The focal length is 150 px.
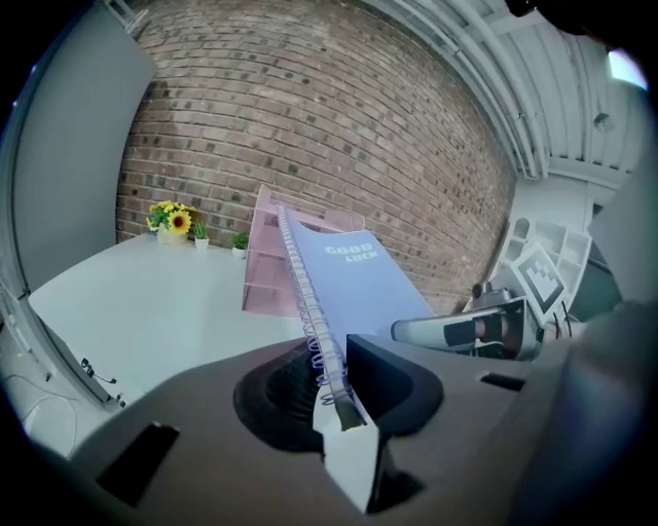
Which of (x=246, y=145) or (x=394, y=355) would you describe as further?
(x=246, y=145)

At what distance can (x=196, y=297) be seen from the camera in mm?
308

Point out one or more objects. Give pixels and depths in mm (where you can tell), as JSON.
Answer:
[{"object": "spiral binding", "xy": [321, 339], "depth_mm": 91}, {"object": "organizer", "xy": [269, 268]}]

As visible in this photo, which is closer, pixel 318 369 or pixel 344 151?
pixel 318 369

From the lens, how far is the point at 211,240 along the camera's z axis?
1.900 feet

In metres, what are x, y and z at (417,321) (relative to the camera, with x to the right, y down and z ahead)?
(0.074, 0.051, 0.117)

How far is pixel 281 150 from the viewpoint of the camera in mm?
537

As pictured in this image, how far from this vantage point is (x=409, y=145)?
67.4cm

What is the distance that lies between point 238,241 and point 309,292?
0.579 metres

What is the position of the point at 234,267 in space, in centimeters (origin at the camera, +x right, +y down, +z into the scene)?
(-33.5, 2.4, 49.3)

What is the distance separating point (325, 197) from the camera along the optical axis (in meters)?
0.666

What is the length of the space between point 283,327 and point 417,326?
1.008ft

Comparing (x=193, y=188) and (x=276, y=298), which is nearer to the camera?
(x=276, y=298)

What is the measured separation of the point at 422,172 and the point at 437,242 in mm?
518

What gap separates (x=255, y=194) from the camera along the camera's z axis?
0.575 meters

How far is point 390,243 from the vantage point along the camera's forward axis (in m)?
0.865

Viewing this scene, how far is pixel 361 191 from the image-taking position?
0.702m

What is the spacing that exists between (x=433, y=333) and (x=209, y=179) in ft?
2.602
